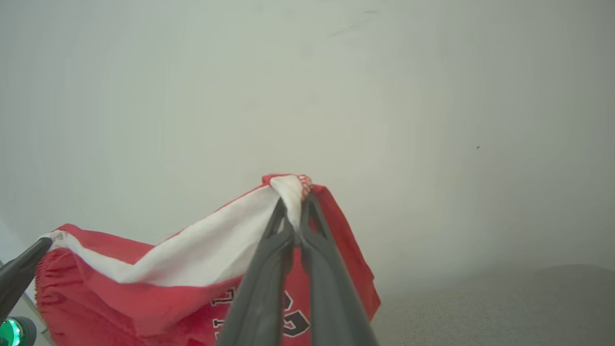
Query: Tell me the distance between the camera and the spot at <375, 126>.
Result: Around 52.2 cm.
Query: the depth at the spot at <290, 146>?
Result: Around 58.6 cm.
Query: Between the spot at <551, 339> and the spot at <394, 118>, which is further from where the shot was taken?
Result: The spot at <394, 118>.
Query: Tell me if the spot at <391, 272> is nearer to the camera than 30 cm.
Result: No.
Query: Is it more than 20 cm from the camera to the spot at <447, 234>?
Result: Yes.
Query: Depth reading at the spot at <384, 181>?
Result: Around 55.8 cm.
